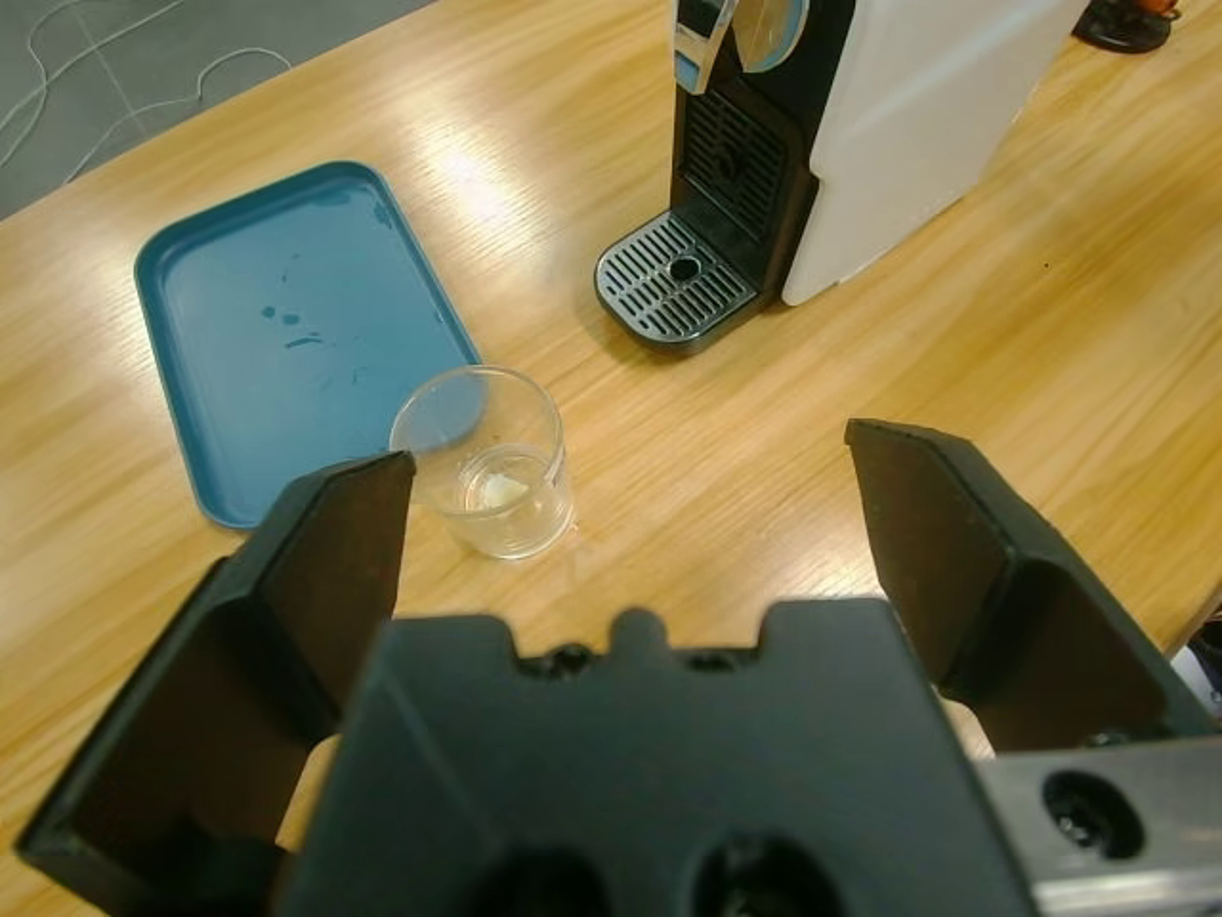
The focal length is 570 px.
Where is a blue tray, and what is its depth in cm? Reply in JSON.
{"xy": [298, 314], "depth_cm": 35.9}
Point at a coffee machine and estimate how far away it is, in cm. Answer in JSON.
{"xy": [837, 119], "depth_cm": 23.1}
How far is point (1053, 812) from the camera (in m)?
0.047
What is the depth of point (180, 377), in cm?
34.3
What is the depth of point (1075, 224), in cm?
38.4
